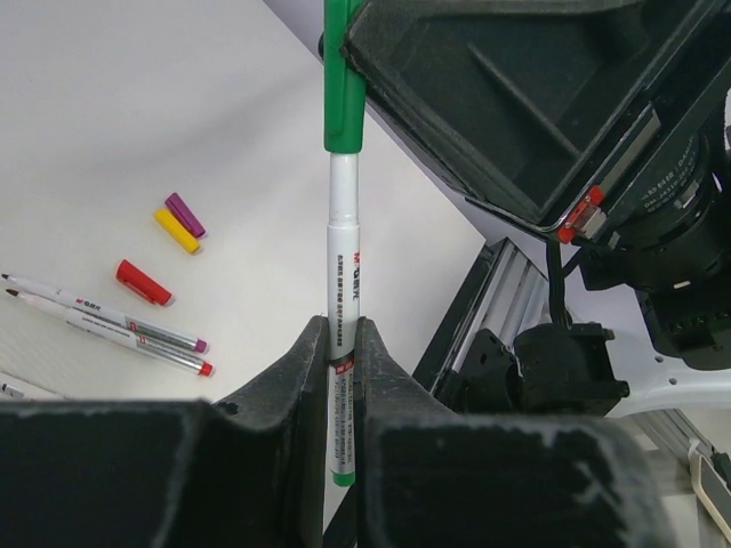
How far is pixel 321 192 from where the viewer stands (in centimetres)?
48.4

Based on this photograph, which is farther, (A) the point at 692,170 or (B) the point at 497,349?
(B) the point at 497,349

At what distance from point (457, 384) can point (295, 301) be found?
0.19m

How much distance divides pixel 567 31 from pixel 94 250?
32.1 centimetres

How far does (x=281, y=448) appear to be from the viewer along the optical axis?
0.223ft

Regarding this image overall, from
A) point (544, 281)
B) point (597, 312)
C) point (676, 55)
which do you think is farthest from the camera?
point (544, 281)

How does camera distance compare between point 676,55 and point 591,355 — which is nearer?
point 676,55

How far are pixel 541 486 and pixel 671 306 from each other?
0.817 ft

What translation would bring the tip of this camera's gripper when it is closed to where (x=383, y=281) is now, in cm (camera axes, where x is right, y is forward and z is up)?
(1.9, 32.7, 1.4)

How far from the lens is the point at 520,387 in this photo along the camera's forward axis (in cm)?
38.8

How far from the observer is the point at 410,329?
1.533 ft

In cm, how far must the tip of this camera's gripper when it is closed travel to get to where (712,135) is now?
15.6

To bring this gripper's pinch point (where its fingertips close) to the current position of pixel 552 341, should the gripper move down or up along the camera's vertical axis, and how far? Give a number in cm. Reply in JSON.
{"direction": "down", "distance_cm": 3.5}

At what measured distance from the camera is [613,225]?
14.5 cm

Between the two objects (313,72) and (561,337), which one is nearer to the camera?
(561,337)

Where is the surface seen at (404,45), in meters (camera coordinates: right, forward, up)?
(0.010, 0.114, 0.059)

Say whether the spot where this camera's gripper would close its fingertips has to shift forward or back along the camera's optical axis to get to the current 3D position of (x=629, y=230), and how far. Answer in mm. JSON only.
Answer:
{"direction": "forward", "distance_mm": 33}

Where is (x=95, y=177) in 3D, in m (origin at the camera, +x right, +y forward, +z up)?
(-0.209, 0.345, 0.077)

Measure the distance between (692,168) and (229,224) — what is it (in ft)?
1.10

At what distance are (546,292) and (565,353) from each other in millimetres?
325

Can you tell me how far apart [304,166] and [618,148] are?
389 mm

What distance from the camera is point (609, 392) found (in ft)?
1.09

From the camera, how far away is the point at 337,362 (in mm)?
147

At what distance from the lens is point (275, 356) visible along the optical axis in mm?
364

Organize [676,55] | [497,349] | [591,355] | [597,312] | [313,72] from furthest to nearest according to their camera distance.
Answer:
[597,312], [313,72], [497,349], [591,355], [676,55]

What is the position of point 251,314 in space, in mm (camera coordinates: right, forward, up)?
(-92, 369, -31)

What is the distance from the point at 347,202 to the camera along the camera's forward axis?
12.9 centimetres
